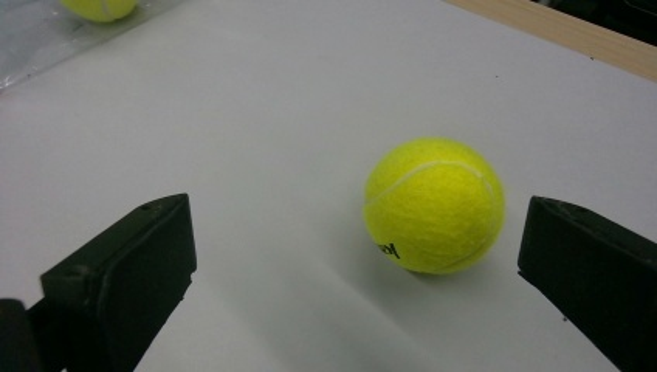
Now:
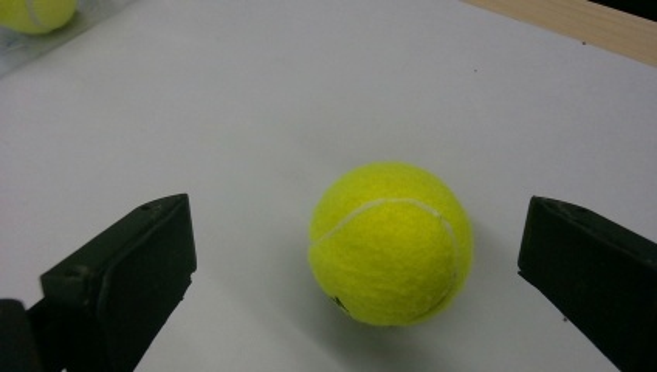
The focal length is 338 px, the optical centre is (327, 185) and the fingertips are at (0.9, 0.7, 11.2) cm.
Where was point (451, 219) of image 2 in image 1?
[491, 181]
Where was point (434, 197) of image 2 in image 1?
[477, 163]
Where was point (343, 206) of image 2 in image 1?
[402, 167]
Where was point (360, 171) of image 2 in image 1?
[413, 141]
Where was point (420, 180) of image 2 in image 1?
[465, 150]
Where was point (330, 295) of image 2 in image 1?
[384, 244]
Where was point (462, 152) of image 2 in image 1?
[486, 143]
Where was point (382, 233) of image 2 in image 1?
[437, 186]
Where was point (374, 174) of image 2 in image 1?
[426, 143]
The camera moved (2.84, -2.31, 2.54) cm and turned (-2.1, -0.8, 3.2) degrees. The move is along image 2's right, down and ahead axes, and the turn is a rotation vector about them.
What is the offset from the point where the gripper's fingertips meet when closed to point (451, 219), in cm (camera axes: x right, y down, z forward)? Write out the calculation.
Match in image 1: (491, 181)
Lens distortion: small
Without the rotation = (491, 181) rotated by (2.1, 0.8, -3.2) degrees = (496, 159)
Disparity in y = 159 - 219 = -60 px
Pixels from centre = 159 - 185 = -26 px
Depth = (focal length * move down - pixels from centre * move ahead) / disparity = (338 * (-2.31) - (-26) * 2.54) / (-60) = (-780.78 - (-66.04)) / (-60) = -714.74 / (-60) = 11.9 cm
Right of the camera = (x - centre x) * depth / focal length = (451 - 327) * 11.9 / 338 = 4.4 cm
Down from the camera = (y - centre y) * depth / focal length = (219 - 185) * 11.9 / 338 = 1.2 cm
From the fingertips = (right, down, depth) - fingertips = (4.4, 1.2, 11.9) - (0.9, 0.7, 11.2) = (3.5, 0.5, 0.7) cm
Between the fingers? maybe
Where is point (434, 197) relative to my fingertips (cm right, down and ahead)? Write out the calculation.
Match in image 1: (477, 163)
Lens distortion: small
Without the rotation = (477, 163) rotated by (2.1, 0.8, -3.2) degrees = (481, 142)
Disparity in y = 142 - 197 = -55 px
Pixels from centre = 142 - 185 = -43 px
Depth = (focal length * move down - pixels from centre * move ahead) / disparity = (338 * (-2.31) - (-43) * 2.54) / (-55) = (-780.78 - (-109.22)) / (-55) = -671.56 / (-55) = 12.2 cm
Right of the camera = (x - centre x) * depth / focal length = (434 - 327) * 12.2 / 338 = 3.9 cm
Down from the camera = (y - centre y) * depth / focal length = (197 - 185) * 12.2 / 338 = 0.4 cm
From the fingertips = (right, down, depth) - fingertips = (3.9, 0.4, 12.2) - (0.9, 0.7, 11.2) = (3.0, -0.3, 1.0) cm
Between the fingers? maybe
